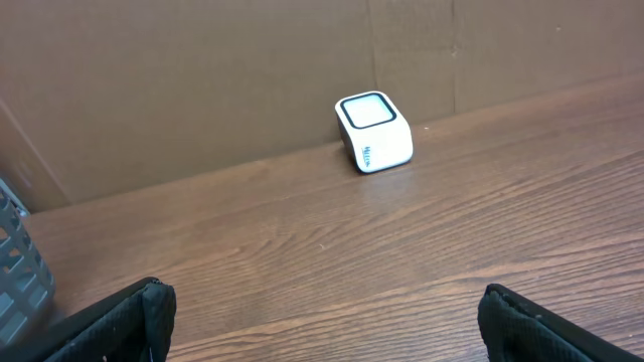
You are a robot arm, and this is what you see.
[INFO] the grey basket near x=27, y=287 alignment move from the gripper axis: 282 millimetres left, 154 millimetres down
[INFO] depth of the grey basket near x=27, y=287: 309 millimetres
